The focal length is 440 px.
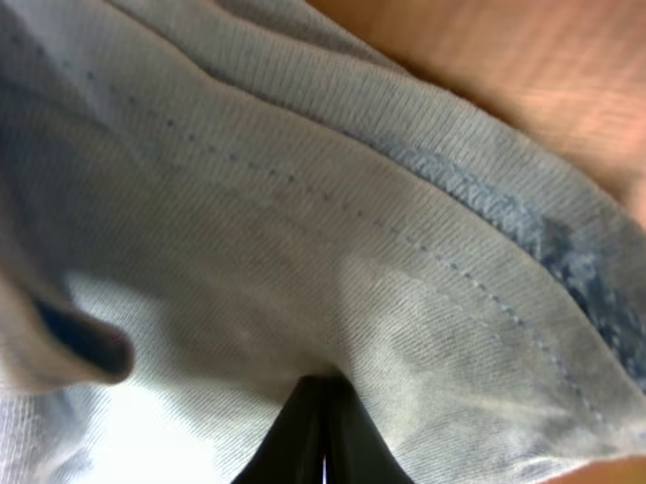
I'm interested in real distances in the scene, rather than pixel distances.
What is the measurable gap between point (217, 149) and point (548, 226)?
0.180 feet

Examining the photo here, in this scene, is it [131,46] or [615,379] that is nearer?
[131,46]

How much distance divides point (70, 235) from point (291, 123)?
0.043 metres

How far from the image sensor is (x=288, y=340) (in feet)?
0.281

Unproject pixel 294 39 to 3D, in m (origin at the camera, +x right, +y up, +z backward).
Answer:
(-0.004, 0.028, -0.060)

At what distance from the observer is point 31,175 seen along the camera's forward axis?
7.0 centimetres

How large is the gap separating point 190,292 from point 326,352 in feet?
0.095

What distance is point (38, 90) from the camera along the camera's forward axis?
0.209 feet

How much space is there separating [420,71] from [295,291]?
0.137 feet

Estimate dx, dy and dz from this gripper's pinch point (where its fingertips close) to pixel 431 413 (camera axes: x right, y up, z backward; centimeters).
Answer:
(2.4, -0.3, -0.1)

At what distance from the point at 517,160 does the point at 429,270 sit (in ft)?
0.075

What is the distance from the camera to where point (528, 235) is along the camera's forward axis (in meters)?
0.074

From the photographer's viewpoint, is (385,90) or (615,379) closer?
(385,90)

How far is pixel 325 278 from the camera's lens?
0.254ft

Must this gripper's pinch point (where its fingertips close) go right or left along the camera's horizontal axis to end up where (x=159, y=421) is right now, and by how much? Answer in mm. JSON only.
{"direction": "left", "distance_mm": 37}

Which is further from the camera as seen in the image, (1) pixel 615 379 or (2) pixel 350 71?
(1) pixel 615 379

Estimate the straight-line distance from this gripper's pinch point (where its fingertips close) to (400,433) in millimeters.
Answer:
21

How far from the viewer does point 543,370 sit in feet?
0.275

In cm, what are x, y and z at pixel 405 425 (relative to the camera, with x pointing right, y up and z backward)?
(1.9, -4.2, -9.9)

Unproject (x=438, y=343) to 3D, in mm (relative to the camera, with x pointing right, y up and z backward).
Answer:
(22, -19, -84)

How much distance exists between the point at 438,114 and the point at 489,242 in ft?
0.080

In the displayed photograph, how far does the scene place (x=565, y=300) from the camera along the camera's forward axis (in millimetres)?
78

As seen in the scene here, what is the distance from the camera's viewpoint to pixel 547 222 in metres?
0.072

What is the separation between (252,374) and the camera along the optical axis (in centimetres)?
9.1
